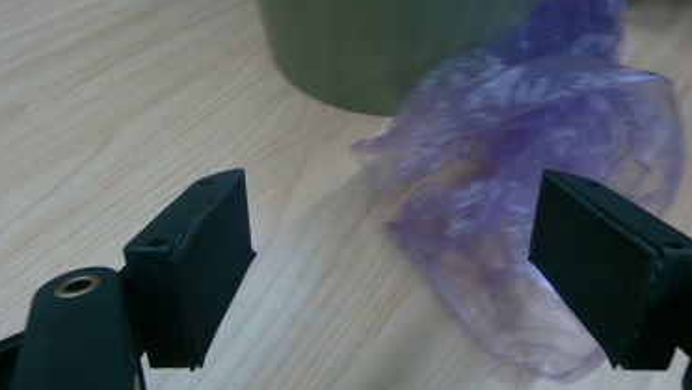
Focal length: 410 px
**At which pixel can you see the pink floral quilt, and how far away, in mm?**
I don't see any pink floral quilt in this image.

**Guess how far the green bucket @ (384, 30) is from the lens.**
191 mm.

